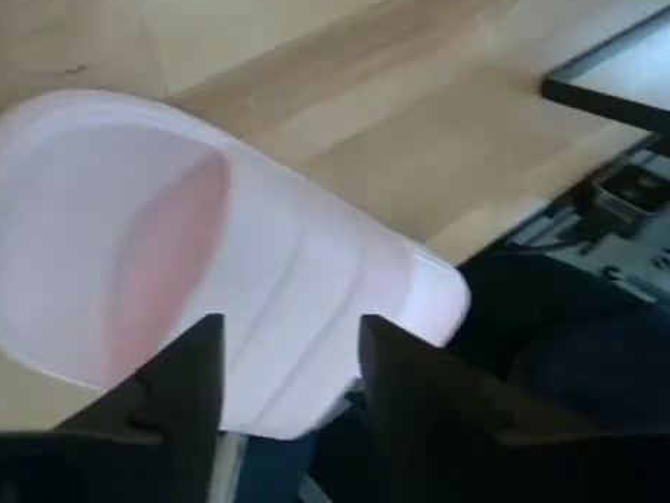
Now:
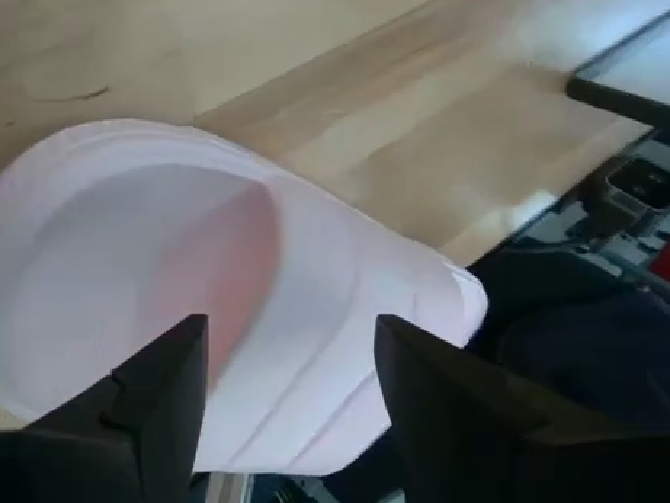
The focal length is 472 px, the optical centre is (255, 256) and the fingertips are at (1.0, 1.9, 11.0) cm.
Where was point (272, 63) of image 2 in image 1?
[238, 51]
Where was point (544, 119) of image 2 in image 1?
[524, 120]
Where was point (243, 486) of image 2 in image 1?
[233, 448]
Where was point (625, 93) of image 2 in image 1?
[612, 97]
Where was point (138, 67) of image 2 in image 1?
[115, 48]
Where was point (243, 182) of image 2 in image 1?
[198, 148]
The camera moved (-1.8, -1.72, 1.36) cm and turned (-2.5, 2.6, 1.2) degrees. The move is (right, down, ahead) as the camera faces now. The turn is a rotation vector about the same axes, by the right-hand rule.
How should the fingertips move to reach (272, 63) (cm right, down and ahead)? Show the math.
In image 1: (238, 51)
Lens distortion: small
With the camera's turn undone = (238, 51) rotated by (2.5, -2.6, -1.2) degrees = (211, 26)
Shift in x = 211 - 272 = -61 px
Pixels from centre = 211 - 255 = -44 px
Depth = (focal length × move right - pixels from centre × move ahead) / shift = (472 × (-1.8) - (-44) × 1.36) / (-61) = (-849.6 - (-59.84)) / (-61) = -789.76 / (-61) = 12.9 cm
Right of the camera = (x - centre x) × depth / focal length = (272 - 255) × 12.9 / 472 = 0.5 cm
Down from the camera = (y - centre y) × depth / focal length = (63 - 256) × 12.9 / 472 = -5.3 cm
From the fingertips = (right, down, depth) - fingertips = (0.5, -5.3, 12.9) - (1.0, 1.9, 11.0) = (-0.5, -7.2, 1.9) cm
Between the fingers? no
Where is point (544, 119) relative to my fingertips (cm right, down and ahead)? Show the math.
In image 1: (524, 120)
Lens distortion: small
With the camera's turn undone = (524, 120) rotated by (2.5, -2.6, -1.2) degrees = (497, 96)
Shift in x = 497 - 544 = -47 px
Pixels from centre = 497 - 255 = 242 px
Depth = (focal length × move right - pixels from centre × move ahead) / shift = (472 × (-1.8) - 242 × 1.36) / (-47) = (-849.6 - 329.12) / (-47) = -1178.72 / (-47) = 25.1 cm
Right of the camera ≈ 15.6 cm
Down from the camera ≈ -7.4 cm
From the fingertips = (right, down, depth) - fingertips = (15.6, -7.4, 25.1) - (1.0, 1.9, 11.0) = (14.6, -9.3, 14.1) cm
Between the fingers? no
